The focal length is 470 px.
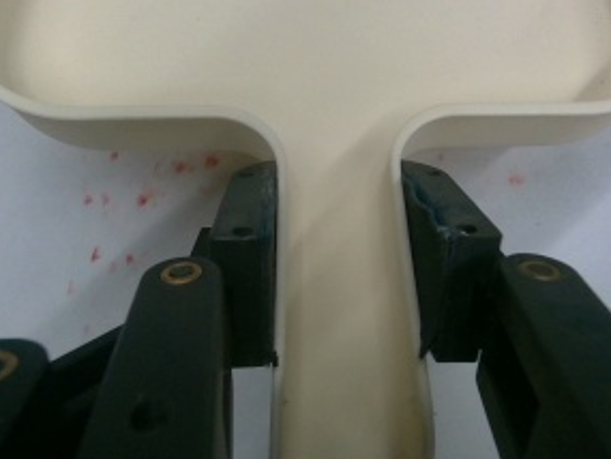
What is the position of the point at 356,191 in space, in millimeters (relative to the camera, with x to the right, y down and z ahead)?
(12, -8, 105)

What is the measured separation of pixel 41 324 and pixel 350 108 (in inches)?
4.44

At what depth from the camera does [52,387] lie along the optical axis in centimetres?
6.2

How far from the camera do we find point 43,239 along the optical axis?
145mm

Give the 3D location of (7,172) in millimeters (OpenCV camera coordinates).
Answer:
(-94, -18, 147)

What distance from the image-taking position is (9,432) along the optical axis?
2.00 inches

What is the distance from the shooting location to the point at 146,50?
120 millimetres

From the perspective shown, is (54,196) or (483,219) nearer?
(483,219)

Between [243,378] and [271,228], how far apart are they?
6.9cm

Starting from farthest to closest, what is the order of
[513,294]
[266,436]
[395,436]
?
[266,436] > [395,436] > [513,294]

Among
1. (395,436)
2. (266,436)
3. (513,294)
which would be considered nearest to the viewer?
(513,294)

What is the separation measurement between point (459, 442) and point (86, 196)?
135 millimetres

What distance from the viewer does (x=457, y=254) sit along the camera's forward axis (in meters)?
0.08

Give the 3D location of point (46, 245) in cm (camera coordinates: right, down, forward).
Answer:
(-8.0, 0.5, 14.5)

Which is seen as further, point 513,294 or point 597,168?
point 597,168

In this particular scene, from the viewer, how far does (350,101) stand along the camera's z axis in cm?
11.3

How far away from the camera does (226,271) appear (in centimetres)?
7.8

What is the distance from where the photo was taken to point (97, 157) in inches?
5.75

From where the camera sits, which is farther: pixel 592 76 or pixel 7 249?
pixel 7 249

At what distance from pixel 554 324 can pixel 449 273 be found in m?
0.02

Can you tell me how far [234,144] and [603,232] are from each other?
4.55 inches

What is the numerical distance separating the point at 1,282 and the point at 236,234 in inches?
4.19

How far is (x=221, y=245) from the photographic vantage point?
3.03 inches
